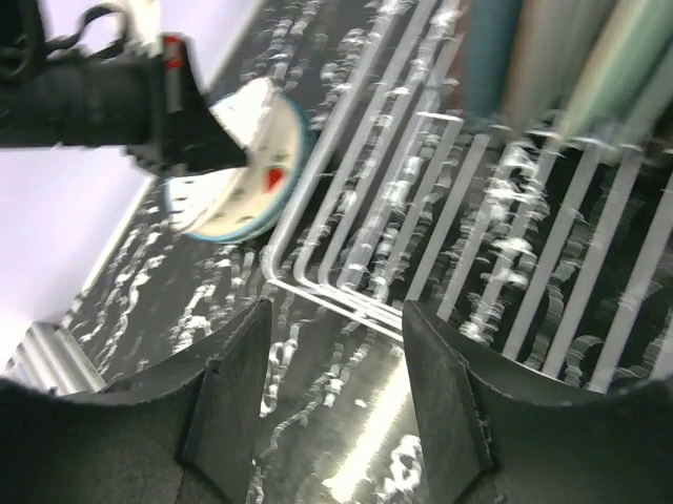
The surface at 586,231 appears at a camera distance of 330 millimetres.
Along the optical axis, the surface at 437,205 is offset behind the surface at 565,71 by 146 millimetres.
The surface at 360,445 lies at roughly 364 millimetres from the camera.
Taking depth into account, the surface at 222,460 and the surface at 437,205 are 346 millimetres apart.
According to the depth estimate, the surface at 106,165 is 662 millimetres from the camera.
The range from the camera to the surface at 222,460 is 89 millimetres.
